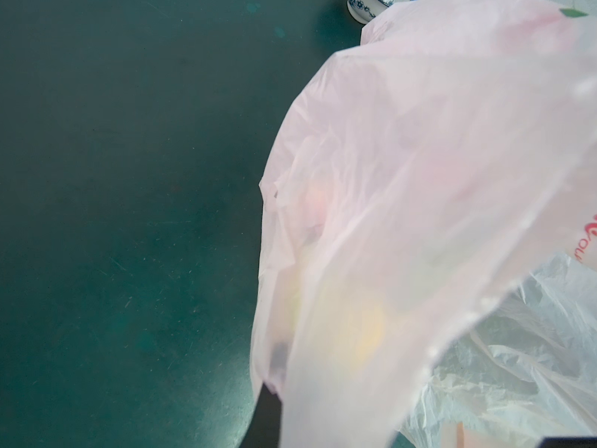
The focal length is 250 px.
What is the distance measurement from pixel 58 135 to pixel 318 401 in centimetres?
28.0

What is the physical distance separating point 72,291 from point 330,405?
0.723ft

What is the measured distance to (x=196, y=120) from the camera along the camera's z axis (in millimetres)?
258

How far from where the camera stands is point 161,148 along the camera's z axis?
24.0 centimetres

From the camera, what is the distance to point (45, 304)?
0.19 meters

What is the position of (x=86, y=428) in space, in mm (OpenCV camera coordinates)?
(-160, 144, 184)

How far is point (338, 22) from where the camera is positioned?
14.38 inches

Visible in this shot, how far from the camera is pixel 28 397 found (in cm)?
17.5

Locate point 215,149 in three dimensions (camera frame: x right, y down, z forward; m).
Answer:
(-0.088, -0.074, 0.261)

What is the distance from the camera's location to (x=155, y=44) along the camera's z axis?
0.839 ft

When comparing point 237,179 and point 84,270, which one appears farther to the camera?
point 237,179

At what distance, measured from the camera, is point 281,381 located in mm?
75

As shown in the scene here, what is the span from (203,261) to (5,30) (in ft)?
0.85

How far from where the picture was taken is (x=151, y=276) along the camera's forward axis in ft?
0.71

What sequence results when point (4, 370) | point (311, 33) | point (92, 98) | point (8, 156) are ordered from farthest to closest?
point (311, 33) > point (92, 98) > point (8, 156) > point (4, 370)

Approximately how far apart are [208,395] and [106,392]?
0.258ft

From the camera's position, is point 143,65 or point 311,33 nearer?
point 143,65
